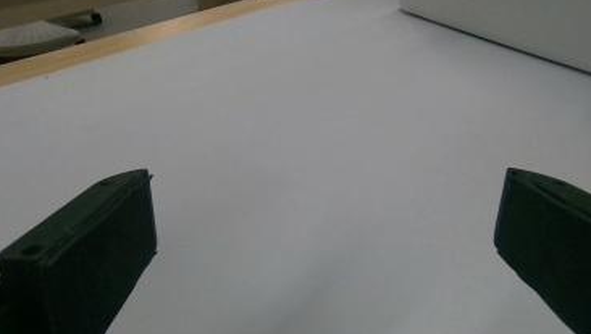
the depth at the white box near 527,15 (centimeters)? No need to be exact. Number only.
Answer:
34
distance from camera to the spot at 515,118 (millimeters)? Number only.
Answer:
279
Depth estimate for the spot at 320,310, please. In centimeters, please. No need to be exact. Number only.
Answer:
16
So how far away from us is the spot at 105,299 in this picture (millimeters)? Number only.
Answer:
68
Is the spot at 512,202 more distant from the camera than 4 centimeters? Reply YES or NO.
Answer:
YES
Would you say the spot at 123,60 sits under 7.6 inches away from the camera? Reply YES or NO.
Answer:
NO
